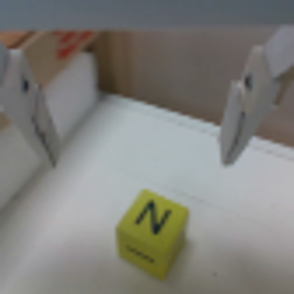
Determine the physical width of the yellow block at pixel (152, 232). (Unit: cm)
About 3.5 centimeters

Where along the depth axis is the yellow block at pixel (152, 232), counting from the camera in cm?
About 21.7 centimeters

